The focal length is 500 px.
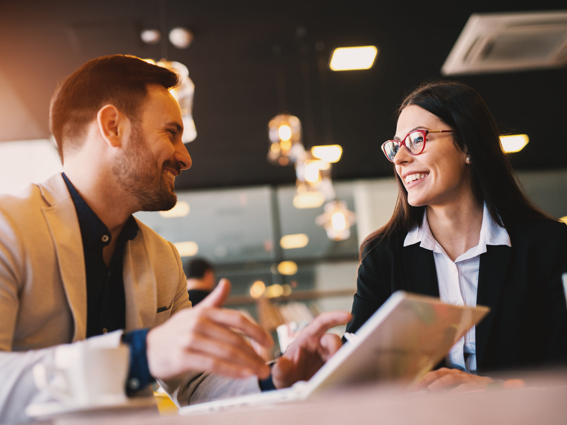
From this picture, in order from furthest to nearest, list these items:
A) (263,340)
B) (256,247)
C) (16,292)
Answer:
(256,247) > (16,292) > (263,340)

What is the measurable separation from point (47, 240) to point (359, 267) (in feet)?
3.39

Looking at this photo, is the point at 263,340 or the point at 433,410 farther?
the point at 263,340

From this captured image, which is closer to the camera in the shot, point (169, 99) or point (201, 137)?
point (169, 99)

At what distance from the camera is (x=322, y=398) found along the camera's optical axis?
0.62 m

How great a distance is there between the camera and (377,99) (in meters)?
5.00

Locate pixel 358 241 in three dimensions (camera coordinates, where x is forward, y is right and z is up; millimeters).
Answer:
(7451, 1134, -430)

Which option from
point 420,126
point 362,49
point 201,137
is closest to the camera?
point 420,126

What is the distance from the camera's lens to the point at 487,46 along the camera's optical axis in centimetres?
337

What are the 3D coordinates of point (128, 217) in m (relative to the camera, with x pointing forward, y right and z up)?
(1.40, -0.44, -0.01)

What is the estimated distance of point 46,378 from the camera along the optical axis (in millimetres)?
608

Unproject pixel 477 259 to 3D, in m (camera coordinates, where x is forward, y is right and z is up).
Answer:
(1.60, 0.63, -0.15)

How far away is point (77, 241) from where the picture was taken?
3.67 ft

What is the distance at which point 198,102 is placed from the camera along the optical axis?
190 inches

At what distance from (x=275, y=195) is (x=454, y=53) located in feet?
13.6

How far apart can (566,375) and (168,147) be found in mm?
1089

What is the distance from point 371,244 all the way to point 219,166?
4.89 meters

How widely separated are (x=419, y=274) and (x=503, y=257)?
0.26 metres

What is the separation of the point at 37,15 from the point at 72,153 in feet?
8.66

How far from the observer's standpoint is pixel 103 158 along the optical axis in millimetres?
1324

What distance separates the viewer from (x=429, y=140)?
1705mm

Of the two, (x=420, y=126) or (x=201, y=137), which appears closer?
(x=420, y=126)

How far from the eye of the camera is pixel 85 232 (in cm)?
127
